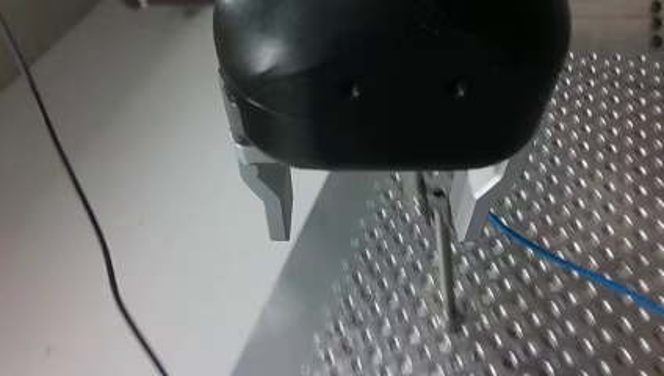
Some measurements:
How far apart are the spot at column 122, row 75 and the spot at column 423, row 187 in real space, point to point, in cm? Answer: My estimate is 191.2 cm.
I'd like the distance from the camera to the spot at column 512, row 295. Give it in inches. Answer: Depth: 12.5 in.
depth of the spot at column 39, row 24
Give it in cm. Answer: It's about 229.9 cm away.
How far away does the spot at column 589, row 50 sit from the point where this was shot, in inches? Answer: 18.1 in.
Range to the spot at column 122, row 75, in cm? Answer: About 197.4 cm from the camera.
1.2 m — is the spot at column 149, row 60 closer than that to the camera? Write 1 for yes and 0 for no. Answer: 0
